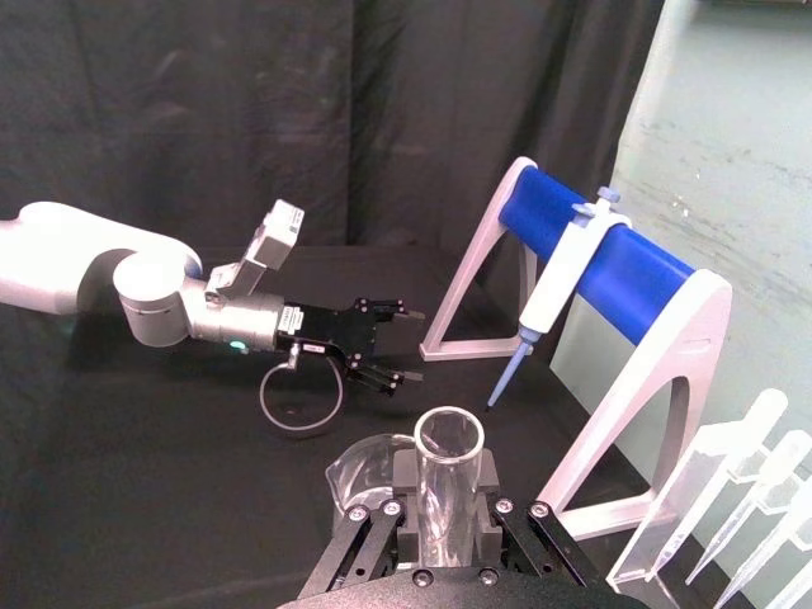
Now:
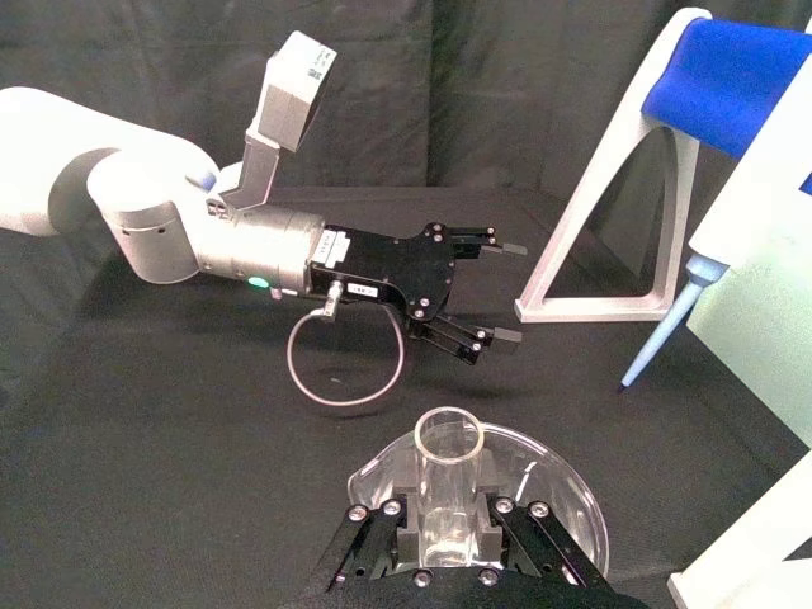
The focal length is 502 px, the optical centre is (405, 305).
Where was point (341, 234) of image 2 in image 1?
[297, 308]
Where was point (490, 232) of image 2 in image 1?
[400, 303]
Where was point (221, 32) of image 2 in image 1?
[174, 123]
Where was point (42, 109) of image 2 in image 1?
[67, 221]
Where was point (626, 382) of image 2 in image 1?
[490, 403]
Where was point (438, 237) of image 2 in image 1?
[364, 309]
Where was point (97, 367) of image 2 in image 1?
[98, 412]
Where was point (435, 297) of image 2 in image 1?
[364, 352]
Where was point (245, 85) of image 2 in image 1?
[193, 165]
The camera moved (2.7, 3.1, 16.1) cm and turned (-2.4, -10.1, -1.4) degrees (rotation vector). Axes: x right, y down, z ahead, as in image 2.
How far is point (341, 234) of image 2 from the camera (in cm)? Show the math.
Same point in image 1: (297, 308)
Lens distortion: small
Corrected for the turn = (297, 308) rotated by (2.4, 10.1, 1.4) degrees = (387, 286)
Shift in y = 286 - 234 = 52 px
Pixels from centre = 286 - 305 = -19 px
Depth = (focal length * move down - pixels from centre * move ahead) / shift = (502 * 3.1 - (-19) * 16.1) / 52 = (1556.2 - (-305.9)) / 52 = 1862.1 / 52 = 35.8 cm
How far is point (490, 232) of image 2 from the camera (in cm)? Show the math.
Same point in image 1: (400, 303)
Lens distortion: small
Corrected for the turn = (400, 303) rotated by (2.4, 10.1, 1.4) degrees = (490, 283)
Shift in y = 283 - 232 = 51 px
Pixels from centre = 283 - 305 = -22 px
Depth = (focal length * move down - pixels from centre * move ahead) / shift = (502 * 3.1 - (-22) * 16.1) / 51 = (1556.2 - (-354.2)) / 51 = 1910.4 / 51 = 37.5 cm
